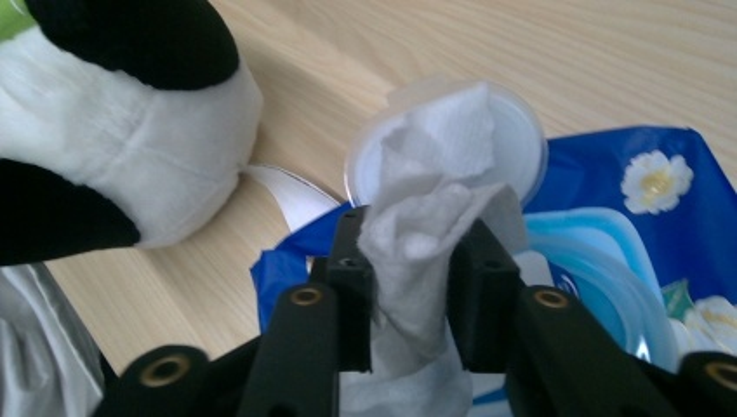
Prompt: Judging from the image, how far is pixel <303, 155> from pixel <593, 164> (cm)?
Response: 15.8 centimeters

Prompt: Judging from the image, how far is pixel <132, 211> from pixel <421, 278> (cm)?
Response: 16.7 centimeters

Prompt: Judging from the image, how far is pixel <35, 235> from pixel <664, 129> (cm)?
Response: 25.4 centimeters

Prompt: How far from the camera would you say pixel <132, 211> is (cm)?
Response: 18.5 centimeters

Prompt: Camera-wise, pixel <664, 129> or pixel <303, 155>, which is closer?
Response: pixel <664, 129>

